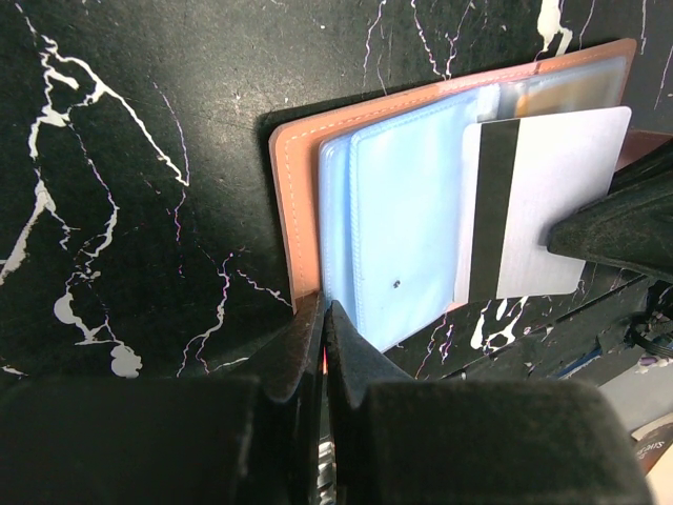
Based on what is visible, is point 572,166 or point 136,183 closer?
point 136,183

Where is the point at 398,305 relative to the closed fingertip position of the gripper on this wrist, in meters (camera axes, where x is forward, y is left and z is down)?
(0.011, -0.029, 0.000)

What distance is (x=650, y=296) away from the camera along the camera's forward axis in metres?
0.33

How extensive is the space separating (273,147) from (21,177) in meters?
0.06

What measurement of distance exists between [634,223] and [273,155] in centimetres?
12.7

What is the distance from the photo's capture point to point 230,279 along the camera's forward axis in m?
0.13

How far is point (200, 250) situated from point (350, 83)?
6.5cm

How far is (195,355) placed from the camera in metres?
0.14

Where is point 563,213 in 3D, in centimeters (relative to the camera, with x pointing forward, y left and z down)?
(15.9, -9.1, -1.6)

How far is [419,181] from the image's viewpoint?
13.5cm

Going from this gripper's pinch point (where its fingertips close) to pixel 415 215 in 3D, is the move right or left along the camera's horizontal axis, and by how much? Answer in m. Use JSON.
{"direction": "right", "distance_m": 0.032}

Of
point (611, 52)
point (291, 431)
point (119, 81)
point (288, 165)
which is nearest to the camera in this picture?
point (291, 431)

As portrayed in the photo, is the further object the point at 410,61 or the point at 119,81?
the point at 410,61

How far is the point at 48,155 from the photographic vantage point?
9.1 centimetres

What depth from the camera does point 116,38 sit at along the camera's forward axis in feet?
0.28

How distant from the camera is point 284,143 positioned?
4.34 inches

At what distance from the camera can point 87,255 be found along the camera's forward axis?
106 millimetres

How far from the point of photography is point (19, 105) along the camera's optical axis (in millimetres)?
85

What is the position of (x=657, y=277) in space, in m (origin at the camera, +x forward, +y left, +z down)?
(0.151, -0.122, 0.008)

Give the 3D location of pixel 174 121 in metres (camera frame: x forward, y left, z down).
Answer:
(0.100, 0.038, -0.033)

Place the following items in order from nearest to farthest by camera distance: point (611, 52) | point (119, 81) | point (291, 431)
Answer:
point (291, 431) < point (119, 81) < point (611, 52)

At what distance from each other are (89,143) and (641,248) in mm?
177

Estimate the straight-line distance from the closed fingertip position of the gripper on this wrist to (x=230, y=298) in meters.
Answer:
0.03

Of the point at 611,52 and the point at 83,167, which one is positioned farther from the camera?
the point at 611,52

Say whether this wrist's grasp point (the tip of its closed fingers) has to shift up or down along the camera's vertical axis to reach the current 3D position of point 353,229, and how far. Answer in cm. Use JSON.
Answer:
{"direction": "up", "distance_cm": 2.7}

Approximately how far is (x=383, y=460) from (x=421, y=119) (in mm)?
111

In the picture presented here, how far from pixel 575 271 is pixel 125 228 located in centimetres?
17.6
